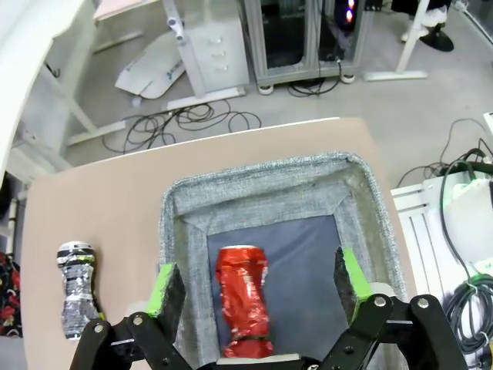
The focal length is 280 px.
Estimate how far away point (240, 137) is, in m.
0.400
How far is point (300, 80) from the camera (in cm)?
151.8
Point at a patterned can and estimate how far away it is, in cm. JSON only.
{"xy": [78, 288], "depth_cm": 29.3}
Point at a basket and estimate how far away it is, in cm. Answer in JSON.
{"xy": [262, 174], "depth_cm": 29.4}
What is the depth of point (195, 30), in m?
1.161
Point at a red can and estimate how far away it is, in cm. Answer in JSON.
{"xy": [243, 302], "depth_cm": 26.0}
